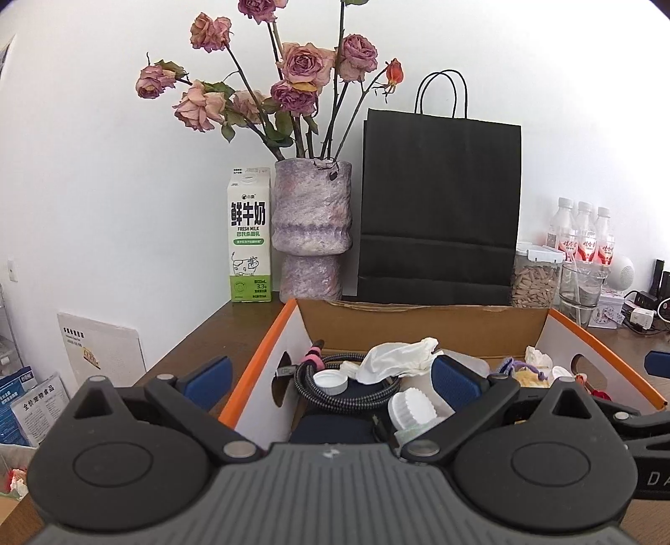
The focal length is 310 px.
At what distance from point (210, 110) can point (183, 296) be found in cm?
45.1

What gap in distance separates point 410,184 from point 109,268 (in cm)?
75.9

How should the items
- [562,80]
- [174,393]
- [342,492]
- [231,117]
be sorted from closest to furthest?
[342,492] < [174,393] < [231,117] < [562,80]

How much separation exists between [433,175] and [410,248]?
0.119m

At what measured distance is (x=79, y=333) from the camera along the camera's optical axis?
756mm

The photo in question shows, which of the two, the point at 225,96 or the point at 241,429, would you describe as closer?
the point at 241,429

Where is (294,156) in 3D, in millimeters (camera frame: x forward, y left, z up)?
(475, 62, 200)

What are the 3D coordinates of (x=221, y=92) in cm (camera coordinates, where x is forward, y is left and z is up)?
(35.8, 15.5, 26.1)

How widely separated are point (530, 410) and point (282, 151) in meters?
0.494

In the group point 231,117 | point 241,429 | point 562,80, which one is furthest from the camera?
point 562,80

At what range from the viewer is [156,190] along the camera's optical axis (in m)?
0.608

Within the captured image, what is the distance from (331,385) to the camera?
240 millimetres

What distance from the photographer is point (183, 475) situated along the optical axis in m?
0.046

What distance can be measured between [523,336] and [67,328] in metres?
1.216

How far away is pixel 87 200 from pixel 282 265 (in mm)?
625

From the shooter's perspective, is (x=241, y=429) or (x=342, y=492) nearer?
(x=342, y=492)

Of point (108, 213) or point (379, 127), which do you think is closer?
point (379, 127)

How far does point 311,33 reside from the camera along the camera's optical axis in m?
0.480

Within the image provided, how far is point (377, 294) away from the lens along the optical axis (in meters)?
0.487

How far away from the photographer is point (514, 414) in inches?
3.15

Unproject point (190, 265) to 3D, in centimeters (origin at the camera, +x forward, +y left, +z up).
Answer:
(64.3, 31.6, 3.4)

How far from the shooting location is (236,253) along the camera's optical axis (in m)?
0.513

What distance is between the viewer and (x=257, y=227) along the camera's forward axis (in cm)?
50.6
